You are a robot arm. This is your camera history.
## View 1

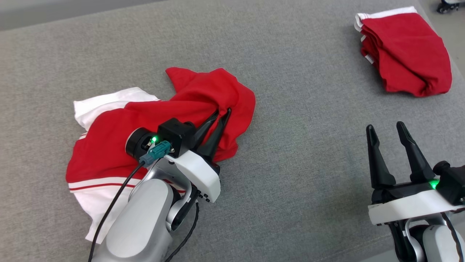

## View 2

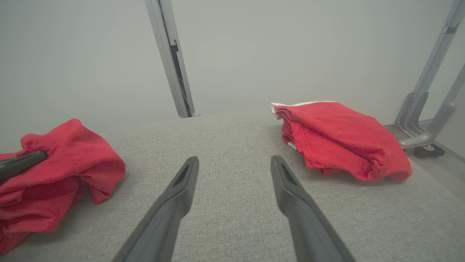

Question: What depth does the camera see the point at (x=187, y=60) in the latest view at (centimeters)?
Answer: About 62.0 cm.

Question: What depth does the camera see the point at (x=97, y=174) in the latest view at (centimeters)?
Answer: About 20.3 cm.

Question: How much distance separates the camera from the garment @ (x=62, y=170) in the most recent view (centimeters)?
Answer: About 17.1 cm.

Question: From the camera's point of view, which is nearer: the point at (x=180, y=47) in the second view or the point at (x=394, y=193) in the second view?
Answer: The point at (x=394, y=193) in the second view.

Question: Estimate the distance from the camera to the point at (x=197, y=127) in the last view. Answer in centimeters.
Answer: About 37.5 cm.

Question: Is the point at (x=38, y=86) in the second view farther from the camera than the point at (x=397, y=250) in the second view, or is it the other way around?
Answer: The point at (x=38, y=86) in the second view.

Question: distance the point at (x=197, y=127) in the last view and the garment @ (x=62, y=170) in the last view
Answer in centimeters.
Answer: About 23.3 cm.

